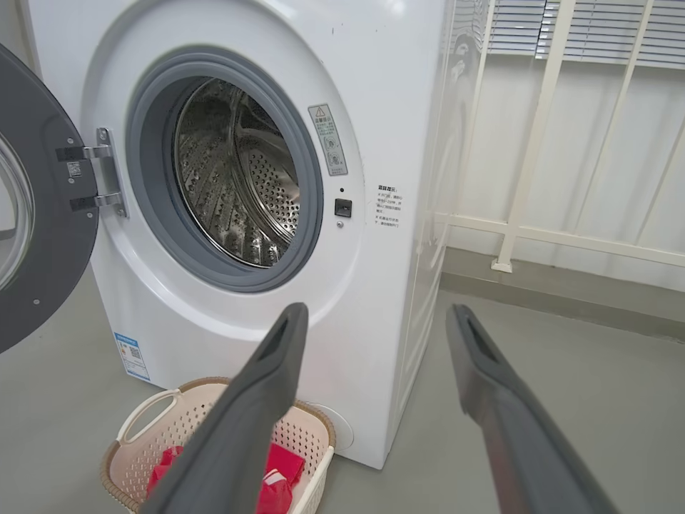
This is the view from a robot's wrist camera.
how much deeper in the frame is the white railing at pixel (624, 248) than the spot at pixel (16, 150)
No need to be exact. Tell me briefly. I'd say 566 mm.
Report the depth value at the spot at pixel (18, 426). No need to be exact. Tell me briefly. The camera is 667 mm from the spot at pixel (18, 426).
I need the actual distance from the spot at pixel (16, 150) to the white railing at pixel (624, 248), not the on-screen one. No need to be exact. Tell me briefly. Approximately 1414 mm.
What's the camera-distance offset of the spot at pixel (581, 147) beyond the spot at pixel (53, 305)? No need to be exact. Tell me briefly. My estimate is 501 mm.
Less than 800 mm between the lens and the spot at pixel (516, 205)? No
